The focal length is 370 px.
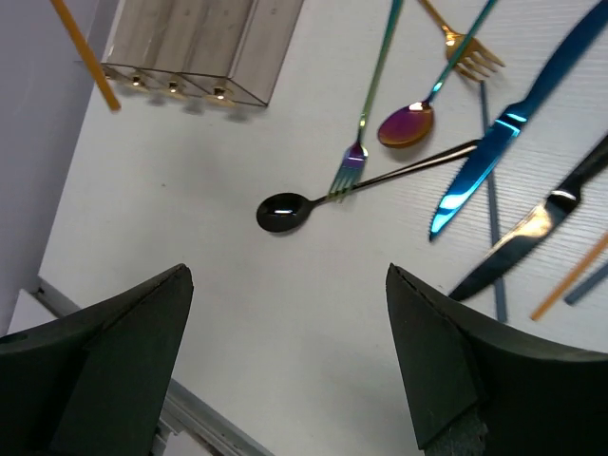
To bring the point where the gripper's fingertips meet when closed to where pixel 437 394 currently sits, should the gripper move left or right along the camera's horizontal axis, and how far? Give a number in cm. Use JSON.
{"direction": "right", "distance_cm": 4.0}

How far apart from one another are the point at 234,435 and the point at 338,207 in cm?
25.0

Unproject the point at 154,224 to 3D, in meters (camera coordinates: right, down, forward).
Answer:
(-0.194, -0.012, 0.480)

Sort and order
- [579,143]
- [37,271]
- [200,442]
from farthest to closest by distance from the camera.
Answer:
[37,271]
[200,442]
[579,143]

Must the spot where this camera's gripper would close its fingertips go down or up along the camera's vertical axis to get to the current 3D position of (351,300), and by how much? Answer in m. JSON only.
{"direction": "down", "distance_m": 0.042}

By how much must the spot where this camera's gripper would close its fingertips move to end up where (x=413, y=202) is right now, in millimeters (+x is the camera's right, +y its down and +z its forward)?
(98, -42, 161)

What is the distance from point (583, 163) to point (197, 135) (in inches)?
15.51

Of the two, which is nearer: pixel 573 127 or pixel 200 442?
pixel 573 127

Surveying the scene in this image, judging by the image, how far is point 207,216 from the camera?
1.417 feet

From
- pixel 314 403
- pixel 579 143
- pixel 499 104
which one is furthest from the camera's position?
pixel 314 403

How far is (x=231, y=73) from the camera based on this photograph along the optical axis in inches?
14.10

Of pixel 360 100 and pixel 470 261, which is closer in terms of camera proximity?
pixel 470 261

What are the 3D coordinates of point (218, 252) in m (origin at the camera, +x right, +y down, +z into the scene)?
(-0.095, 0.021, 0.415)

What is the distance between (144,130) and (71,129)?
21.5cm

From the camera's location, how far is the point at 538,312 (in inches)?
10.01

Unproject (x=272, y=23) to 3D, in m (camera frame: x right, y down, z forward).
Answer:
(-0.033, -0.219, 0.384)

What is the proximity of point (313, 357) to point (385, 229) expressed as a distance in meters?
0.13

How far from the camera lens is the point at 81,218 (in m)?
0.58

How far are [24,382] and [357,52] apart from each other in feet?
1.23

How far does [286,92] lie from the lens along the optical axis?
39.9cm

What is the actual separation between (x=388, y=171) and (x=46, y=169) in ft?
1.95

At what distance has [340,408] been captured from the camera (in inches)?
12.50

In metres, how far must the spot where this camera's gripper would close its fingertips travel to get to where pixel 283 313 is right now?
0.22

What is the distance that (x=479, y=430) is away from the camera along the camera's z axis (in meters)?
0.07

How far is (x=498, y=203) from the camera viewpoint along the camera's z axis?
0.28m

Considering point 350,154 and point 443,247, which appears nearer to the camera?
point 443,247

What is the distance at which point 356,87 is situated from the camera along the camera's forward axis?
0.35 m
